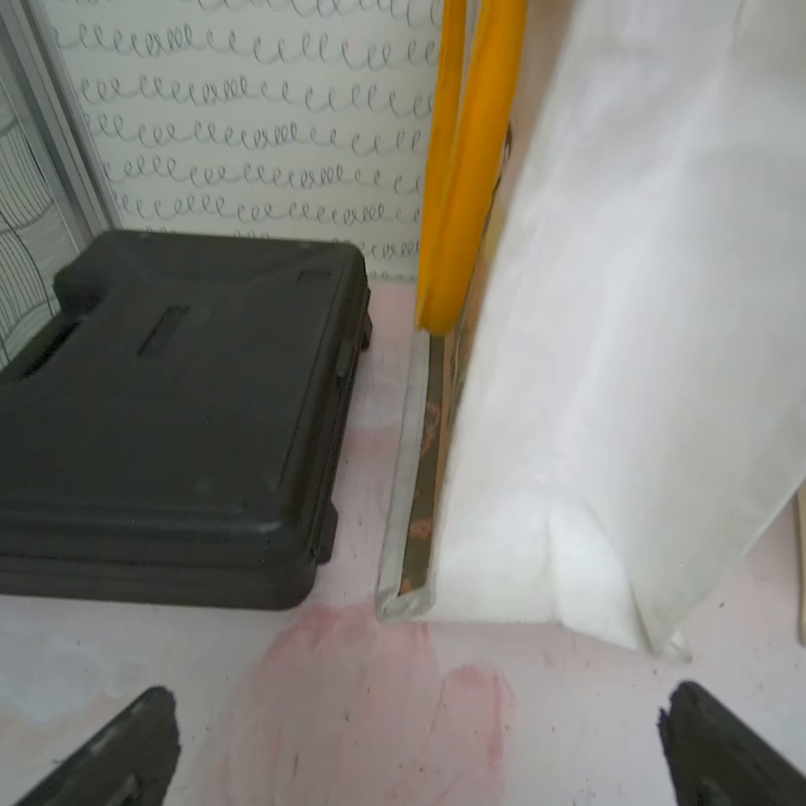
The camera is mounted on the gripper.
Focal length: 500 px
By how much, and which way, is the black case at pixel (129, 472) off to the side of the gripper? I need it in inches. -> 5 in left, more or less.
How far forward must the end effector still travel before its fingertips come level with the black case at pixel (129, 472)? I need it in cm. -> Approx. 11 cm.
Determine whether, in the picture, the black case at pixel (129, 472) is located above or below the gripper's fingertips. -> The black case at pixel (129, 472) appears above the gripper's fingertips in the picture.
